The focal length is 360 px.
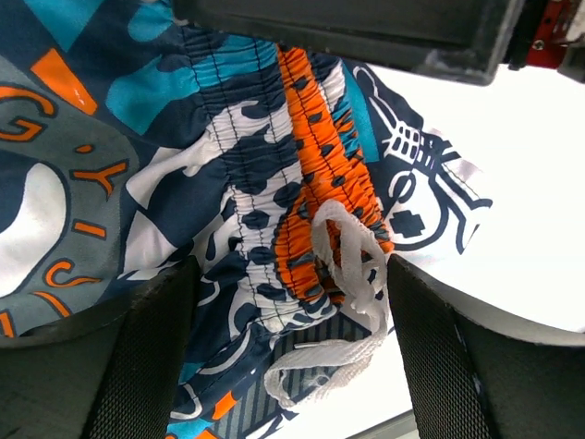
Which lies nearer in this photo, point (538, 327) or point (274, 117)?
point (538, 327)

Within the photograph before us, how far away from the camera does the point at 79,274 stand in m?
0.125

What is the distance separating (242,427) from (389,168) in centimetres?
13.4

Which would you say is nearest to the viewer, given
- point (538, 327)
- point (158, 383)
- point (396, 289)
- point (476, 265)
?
point (538, 327)

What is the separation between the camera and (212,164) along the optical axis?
0.403 feet

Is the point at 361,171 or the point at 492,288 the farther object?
the point at 492,288

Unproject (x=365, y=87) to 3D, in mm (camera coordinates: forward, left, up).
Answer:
(144, -29, 53)

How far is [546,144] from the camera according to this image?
182mm

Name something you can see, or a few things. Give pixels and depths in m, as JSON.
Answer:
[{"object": "loose white drawstring", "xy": [347, 275], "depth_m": 0.140}, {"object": "elastic waistband", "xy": [307, 154], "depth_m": 0.133}]

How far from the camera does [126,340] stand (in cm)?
8.5

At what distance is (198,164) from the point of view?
0.122 meters

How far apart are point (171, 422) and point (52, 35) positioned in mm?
138

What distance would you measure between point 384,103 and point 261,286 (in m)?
0.091

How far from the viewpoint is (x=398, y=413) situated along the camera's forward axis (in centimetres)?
21.7

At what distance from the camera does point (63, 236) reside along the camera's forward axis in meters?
0.120

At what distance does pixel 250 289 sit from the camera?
14.2 centimetres

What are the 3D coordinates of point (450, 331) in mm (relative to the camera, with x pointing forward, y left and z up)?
(86, -38, -27)

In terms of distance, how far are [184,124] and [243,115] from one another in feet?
0.063
